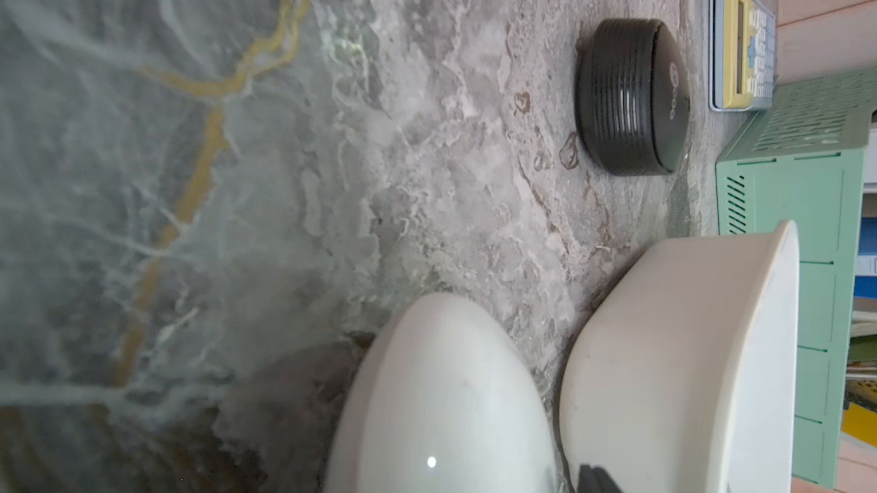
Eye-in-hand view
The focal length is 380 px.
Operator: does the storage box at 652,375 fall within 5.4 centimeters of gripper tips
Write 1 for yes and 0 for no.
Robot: 0
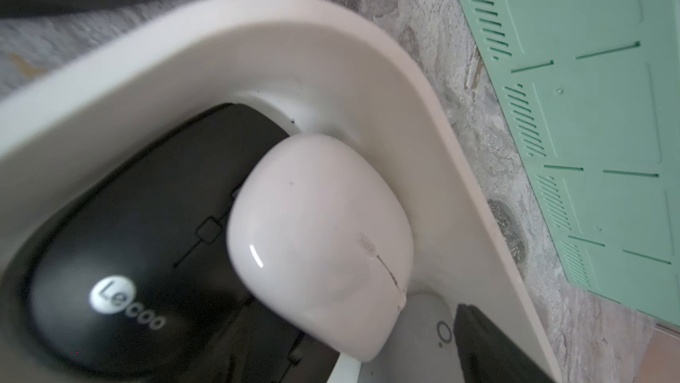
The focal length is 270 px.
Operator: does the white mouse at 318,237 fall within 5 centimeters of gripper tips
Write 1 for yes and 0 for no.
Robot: 1
